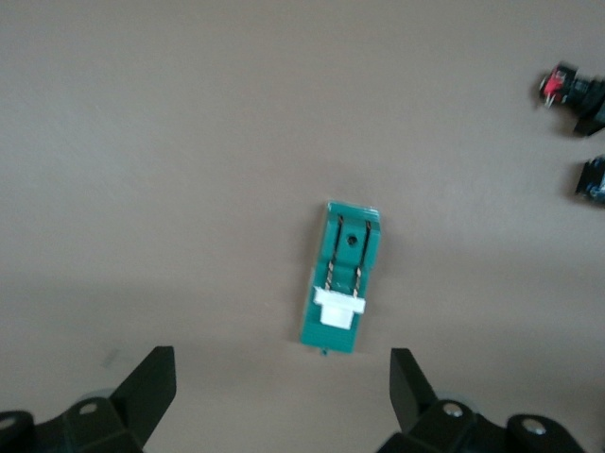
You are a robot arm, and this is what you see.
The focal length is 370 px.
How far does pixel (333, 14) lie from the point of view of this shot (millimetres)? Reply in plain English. It's 325 millimeters away.
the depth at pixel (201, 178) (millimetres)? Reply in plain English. Roughly 320 millimeters.
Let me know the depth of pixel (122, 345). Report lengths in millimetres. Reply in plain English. 314 millimeters or so.
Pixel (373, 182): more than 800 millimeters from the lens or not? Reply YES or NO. NO.
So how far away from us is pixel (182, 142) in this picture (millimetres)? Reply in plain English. Its depth is about 320 millimeters.
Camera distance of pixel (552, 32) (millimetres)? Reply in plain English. Depth: 329 millimeters.
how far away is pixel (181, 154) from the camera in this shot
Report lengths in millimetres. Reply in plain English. Roughly 320 millimeters.
